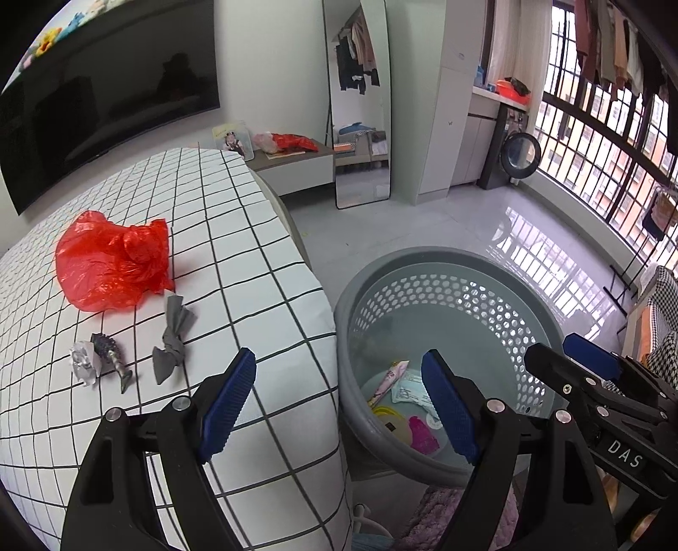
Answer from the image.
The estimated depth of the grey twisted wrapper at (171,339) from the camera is 6.1 in.
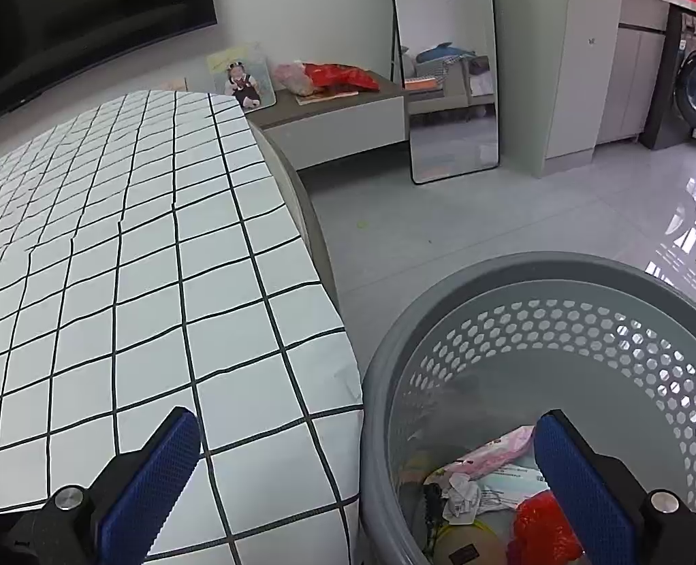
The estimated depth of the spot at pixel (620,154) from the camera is 66.8 in.
